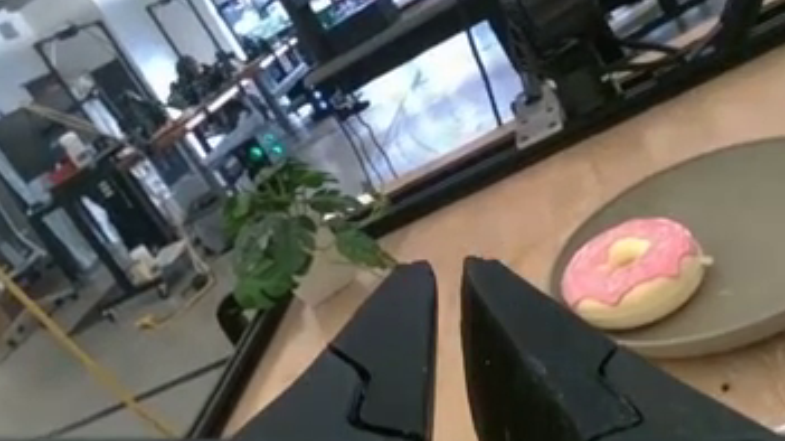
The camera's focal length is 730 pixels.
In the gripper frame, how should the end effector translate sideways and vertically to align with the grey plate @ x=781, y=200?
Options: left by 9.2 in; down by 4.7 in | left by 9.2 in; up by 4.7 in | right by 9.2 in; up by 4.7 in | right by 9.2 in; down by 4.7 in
right by 9.2 in; down by 4.7 in
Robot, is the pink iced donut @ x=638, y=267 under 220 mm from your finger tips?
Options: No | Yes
No
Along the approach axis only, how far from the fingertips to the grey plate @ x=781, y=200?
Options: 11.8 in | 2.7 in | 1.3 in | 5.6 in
11.8 in
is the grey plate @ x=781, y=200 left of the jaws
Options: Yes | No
No
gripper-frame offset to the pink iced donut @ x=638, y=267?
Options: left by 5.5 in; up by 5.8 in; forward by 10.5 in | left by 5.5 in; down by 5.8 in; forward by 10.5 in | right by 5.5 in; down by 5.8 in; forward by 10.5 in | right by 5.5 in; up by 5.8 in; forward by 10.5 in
right by 5.5 in; down by 5.8 in; forward by 10.5 in
